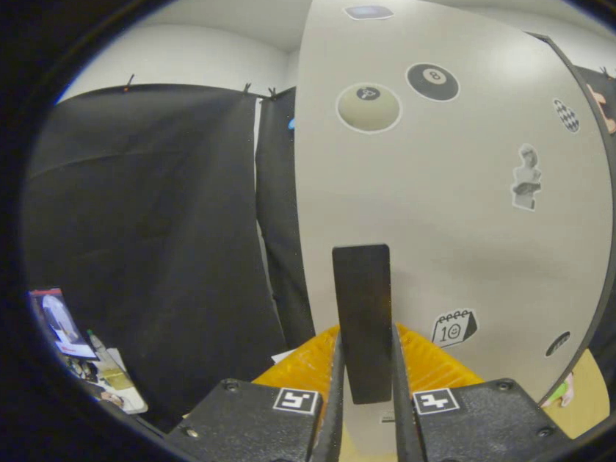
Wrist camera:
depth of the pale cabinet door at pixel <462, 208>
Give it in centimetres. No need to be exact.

14 centimetres

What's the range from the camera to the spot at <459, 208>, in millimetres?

138 millimetres

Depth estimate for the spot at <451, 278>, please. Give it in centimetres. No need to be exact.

14 centimetres

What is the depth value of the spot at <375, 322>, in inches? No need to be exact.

5 inches

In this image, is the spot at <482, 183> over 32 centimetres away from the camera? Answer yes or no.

No

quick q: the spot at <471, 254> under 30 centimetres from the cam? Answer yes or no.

Yes

